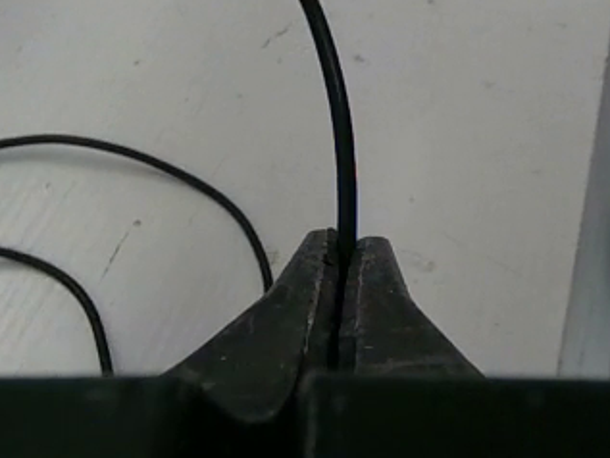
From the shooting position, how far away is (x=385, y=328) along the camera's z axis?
97 mm

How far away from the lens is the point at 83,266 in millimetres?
261

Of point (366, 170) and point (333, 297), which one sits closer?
point (333, 297)

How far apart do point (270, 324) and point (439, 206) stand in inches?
7.64

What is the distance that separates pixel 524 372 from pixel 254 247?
102 mm

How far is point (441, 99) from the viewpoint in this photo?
0.309 metres

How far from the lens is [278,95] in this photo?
30.3 cm

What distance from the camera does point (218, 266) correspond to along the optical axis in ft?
0.870

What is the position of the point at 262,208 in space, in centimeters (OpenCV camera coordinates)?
(-1.5, -0.8, 27.7)

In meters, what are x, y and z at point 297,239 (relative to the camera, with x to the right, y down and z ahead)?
(-0.002, 0.003, 0.272)

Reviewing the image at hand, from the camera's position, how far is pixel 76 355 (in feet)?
0.810

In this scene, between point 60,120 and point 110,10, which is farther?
point 110,10

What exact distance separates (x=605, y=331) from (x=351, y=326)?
0.201m

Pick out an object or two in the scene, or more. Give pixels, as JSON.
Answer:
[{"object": "cord", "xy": [318, 27]}]

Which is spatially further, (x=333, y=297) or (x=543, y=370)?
(x=543, y=370)

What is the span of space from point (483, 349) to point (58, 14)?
0.215m

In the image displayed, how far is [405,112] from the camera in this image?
304mm

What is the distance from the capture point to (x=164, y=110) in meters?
0.295
